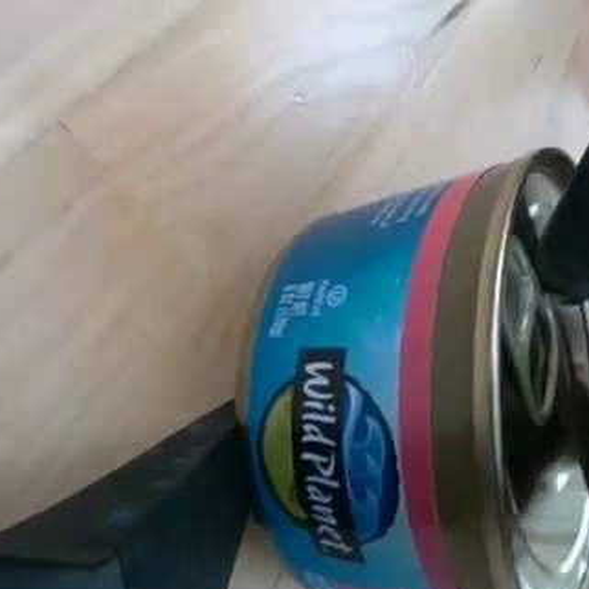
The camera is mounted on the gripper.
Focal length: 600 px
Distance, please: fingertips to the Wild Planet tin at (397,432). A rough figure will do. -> About 3 centimetres straight-line.
